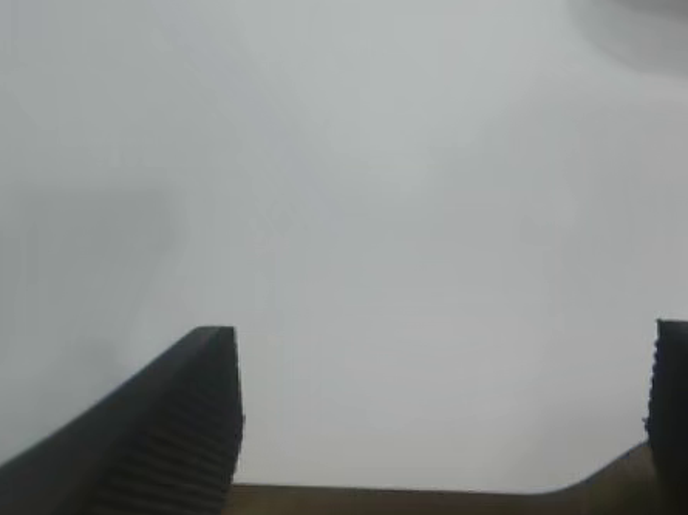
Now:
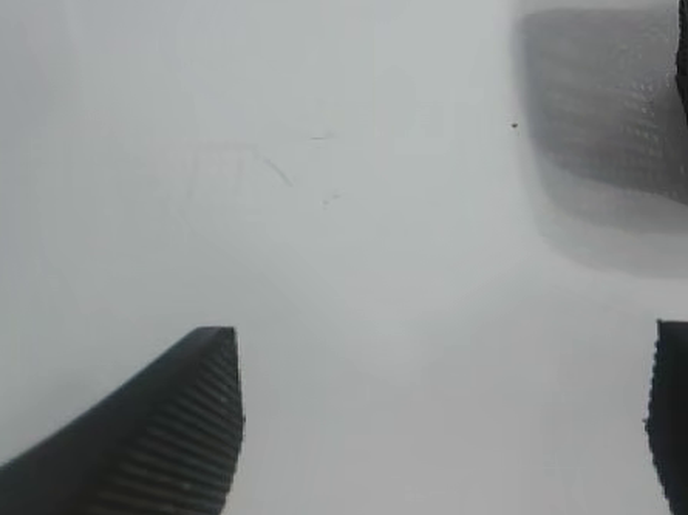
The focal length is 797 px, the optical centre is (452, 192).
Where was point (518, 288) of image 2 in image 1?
[545, 93]
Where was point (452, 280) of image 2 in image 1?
[466, 84]
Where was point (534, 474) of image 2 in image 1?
[554, 310]
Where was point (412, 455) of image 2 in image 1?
[419, 289]
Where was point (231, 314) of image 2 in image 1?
[208, 125]
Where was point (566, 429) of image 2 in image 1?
[592, 261]
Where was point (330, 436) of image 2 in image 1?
[328, 268]
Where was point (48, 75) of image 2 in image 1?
out of view
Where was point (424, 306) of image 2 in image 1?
[433, 117]
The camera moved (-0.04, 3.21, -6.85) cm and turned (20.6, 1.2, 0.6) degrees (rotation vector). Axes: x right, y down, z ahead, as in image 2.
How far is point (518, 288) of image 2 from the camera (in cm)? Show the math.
Same point in image 1: (545, 93)
Lens distortion: small
With the camera's turn undone = (545, 93) rotated by (-20.6, -1.2, -0.6) degrees = (530, 383)
Parallax in y = 383 - 288 = 95 px
Pixels from centre = 383 - 192 = 191 px
Depth = (focal length × move down - pixels from centre × move ahead) / parallax = (797 × 3.21 - 191 × (-6.85)) / 95 = (2558.37 - (-1308.35)) / 95 = 3866.72 / 95 = 40.7 cm
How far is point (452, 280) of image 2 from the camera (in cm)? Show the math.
Same point in image 1: (466, 84)
Lens distortion: small
With the camera's turn undone = (466, 84) rotated by (-20.6, -1.2, -0.6) degrees = (450, 374)
Parallax in y = 374 - 280 = 94 px
Pixels from centre = 374 - 192 = 182 px
Depth = (focal length × move down - pixels from centre × move ahead) / parallax = (797 × 3.21 - 182 × (-6.85)) / 94 = (2558.37 - (-1246.7)) / 94 = 3805.07 / 94 = 40.5 cm
